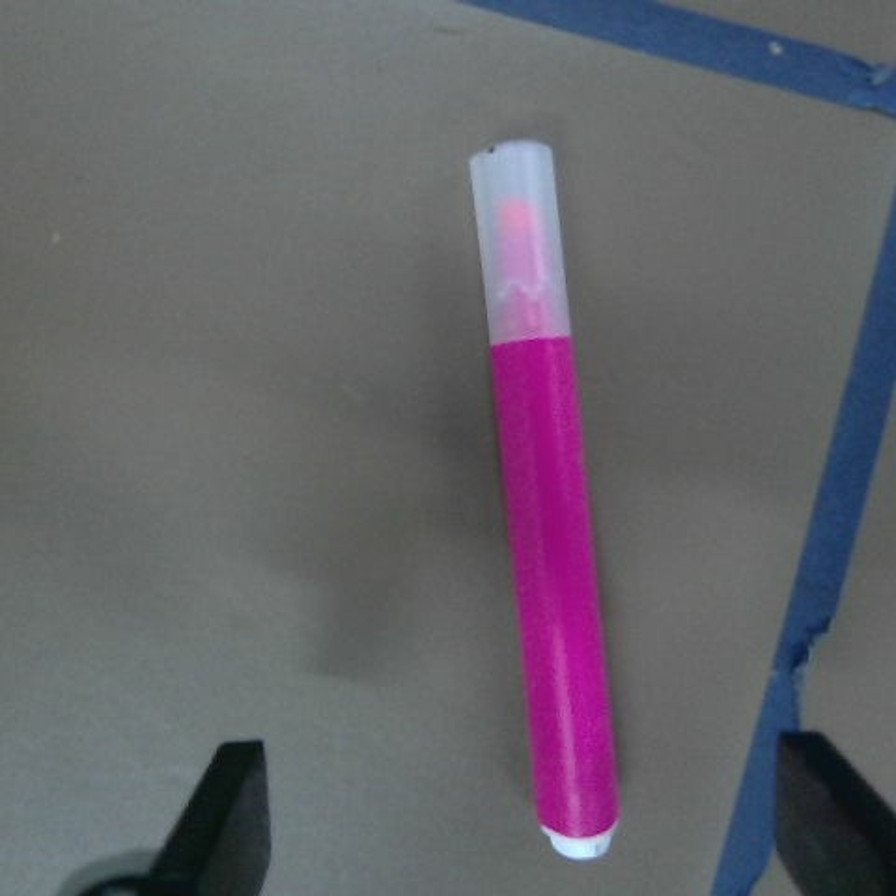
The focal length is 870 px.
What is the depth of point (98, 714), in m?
0.171
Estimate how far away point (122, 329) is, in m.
0.168
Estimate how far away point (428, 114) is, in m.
0.169
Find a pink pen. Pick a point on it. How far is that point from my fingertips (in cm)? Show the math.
Where the fingertips would meet: at (515, 760), depth ~ 16.0 cm
Pink pen: at (536, 400), depth ~ 16.1 cm
Ahead = object depth - fingertip depth = 16.1 - 16.0 = 0.1 cm
Right of the fingertips ~ 0.4 cm
Down from the fingertips ~ -6.6 cm
Total distance = sqrt(ahead**2 + right**2 + down**2) = sqrt(0.1**2 + 0.4**2 + (-6.6)**2) = 6.6 cm
